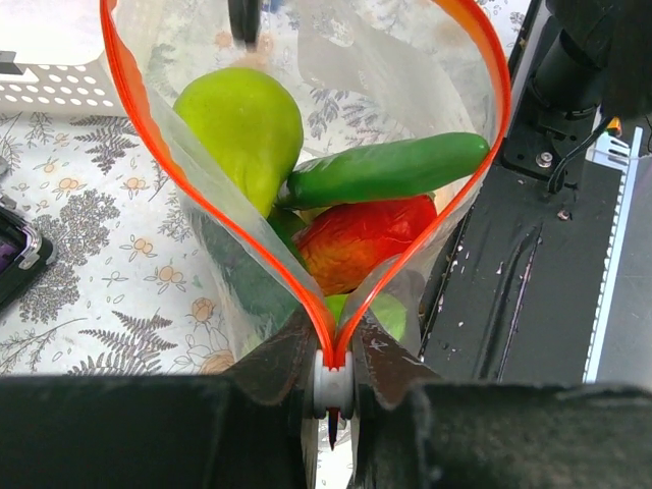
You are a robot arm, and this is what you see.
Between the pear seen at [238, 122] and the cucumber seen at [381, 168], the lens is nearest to the cucumber.
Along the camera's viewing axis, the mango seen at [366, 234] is 0.213 m out.
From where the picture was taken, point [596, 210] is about 0.372 m away.
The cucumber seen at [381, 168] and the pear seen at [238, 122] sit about 0.083 m from each other.
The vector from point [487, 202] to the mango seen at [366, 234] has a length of 0.208 m.
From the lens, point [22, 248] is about 0.337 m away.
